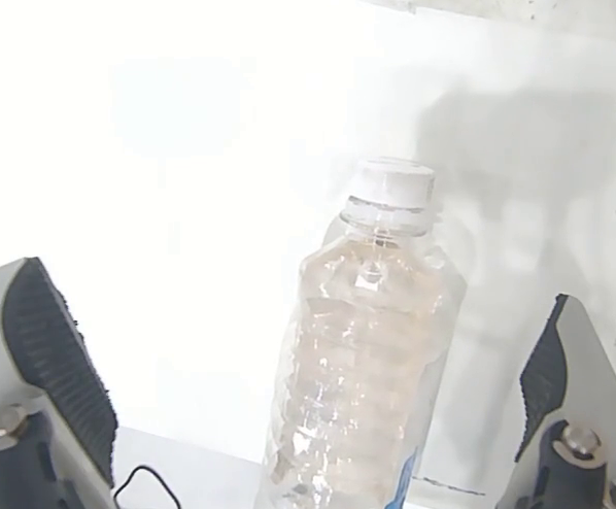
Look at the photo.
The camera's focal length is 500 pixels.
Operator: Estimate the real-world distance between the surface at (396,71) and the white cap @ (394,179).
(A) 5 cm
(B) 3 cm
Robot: (A) 5 cm
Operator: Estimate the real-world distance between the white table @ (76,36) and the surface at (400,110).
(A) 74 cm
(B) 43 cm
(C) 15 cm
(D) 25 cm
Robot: (C) 15 cm
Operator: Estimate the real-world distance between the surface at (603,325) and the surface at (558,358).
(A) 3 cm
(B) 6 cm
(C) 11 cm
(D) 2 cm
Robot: (C) 11 cm
